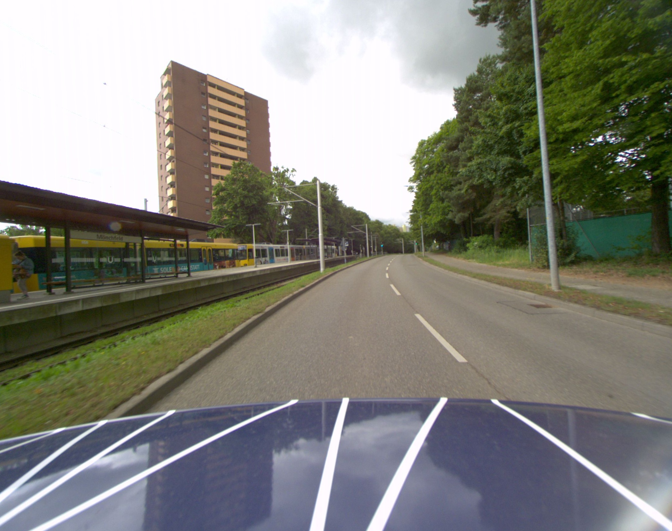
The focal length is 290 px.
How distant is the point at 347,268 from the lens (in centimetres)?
2520

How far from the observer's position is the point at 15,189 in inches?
310

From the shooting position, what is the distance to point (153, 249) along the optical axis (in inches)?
780

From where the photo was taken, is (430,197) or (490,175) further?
(430,197)

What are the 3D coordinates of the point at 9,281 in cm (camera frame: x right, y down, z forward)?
(-991, 48, 924)

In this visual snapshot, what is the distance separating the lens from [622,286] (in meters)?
8.33

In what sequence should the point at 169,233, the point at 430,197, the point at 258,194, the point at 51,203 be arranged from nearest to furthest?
the point at 51,203
the point at 169,233
the point at 430,197
the point at 258,194

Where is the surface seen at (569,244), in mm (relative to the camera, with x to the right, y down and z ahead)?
(9833, -880, 11804)

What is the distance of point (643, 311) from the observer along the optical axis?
571 cm

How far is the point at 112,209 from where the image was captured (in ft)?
35.3

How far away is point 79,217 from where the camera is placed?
10.4 m

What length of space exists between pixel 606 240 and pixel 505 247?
1436 centimetres

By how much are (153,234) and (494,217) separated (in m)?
25.1

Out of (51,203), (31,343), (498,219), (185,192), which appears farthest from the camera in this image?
(185,192)

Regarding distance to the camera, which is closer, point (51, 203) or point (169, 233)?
point (51, 203)

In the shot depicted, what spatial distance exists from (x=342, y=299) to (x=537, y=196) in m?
8.98

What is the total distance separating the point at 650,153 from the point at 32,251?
22694 millimetres

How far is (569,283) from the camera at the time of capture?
32.1 ft

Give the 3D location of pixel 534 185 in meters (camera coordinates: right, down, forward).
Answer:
(8.11, -3.27, 11.39)

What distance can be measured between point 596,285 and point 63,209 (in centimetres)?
1730

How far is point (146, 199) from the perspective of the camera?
78.3 feet

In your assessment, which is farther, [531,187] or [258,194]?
[258,194]

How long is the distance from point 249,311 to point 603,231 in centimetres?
1584
